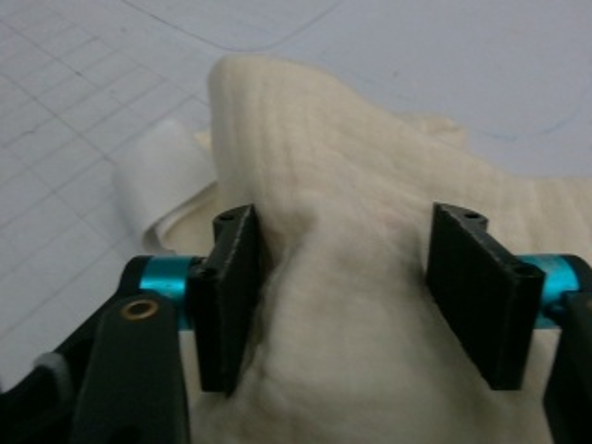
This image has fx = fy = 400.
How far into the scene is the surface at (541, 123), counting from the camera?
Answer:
0.170 meters
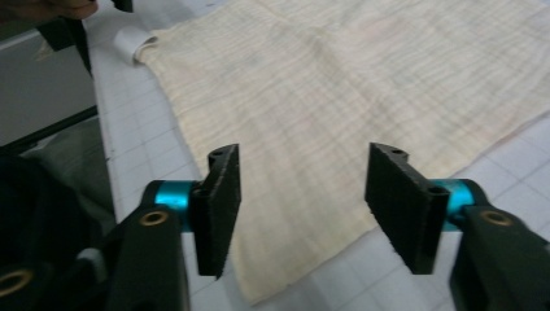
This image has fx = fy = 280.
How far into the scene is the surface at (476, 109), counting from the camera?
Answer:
0.169 meters
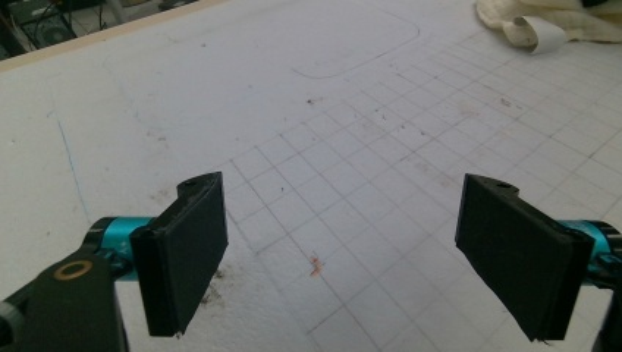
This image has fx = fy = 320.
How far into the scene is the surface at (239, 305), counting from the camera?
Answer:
0.151 meters
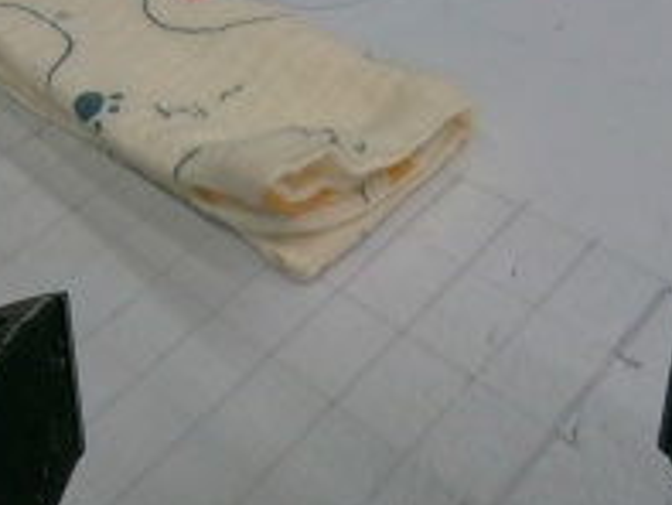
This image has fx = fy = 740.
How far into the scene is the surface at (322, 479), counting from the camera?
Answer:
0.147 meters
